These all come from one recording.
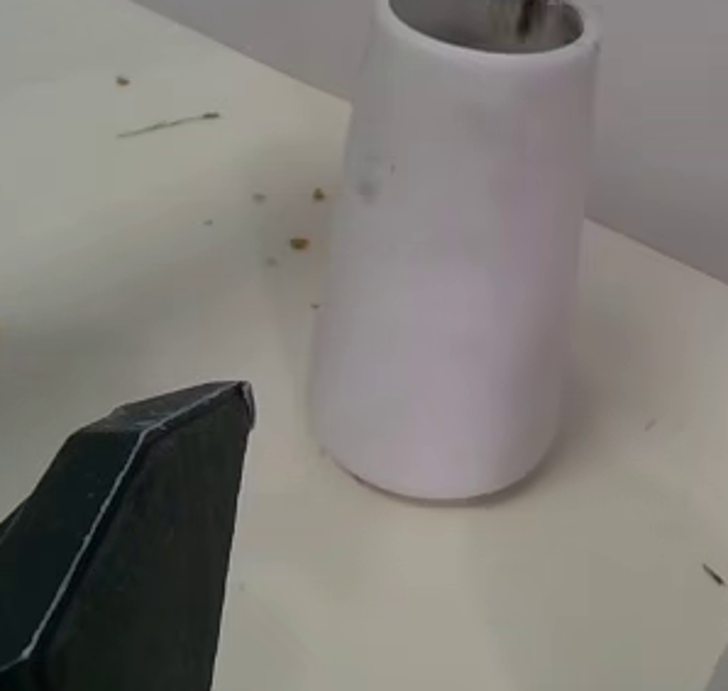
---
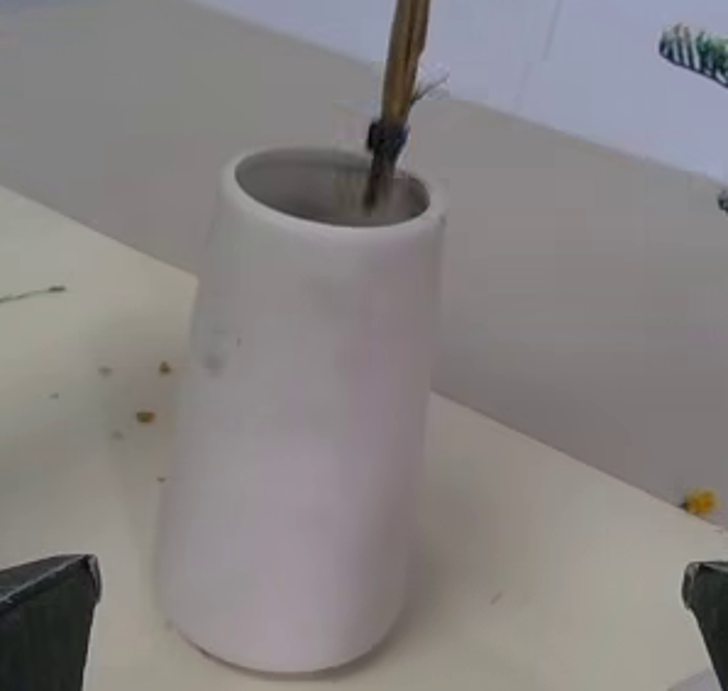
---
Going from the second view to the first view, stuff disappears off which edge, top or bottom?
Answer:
top
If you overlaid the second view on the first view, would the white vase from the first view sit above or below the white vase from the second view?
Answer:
above
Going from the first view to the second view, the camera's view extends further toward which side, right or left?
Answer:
right
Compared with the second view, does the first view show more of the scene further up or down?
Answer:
down
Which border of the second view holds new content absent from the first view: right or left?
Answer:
right
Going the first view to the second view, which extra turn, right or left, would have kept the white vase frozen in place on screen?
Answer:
left
